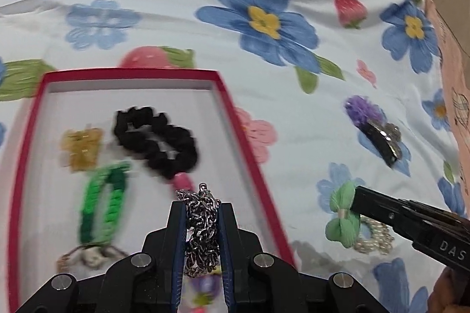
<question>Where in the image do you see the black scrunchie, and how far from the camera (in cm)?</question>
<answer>[156, 141], 24.4 centimetres</answer>
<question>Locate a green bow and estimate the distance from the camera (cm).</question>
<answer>[341, 217], 16.8 centimetres</answer>
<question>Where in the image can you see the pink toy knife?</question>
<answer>Not in this picture.</answer>
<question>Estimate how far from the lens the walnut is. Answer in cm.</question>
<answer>Not found.</answer>
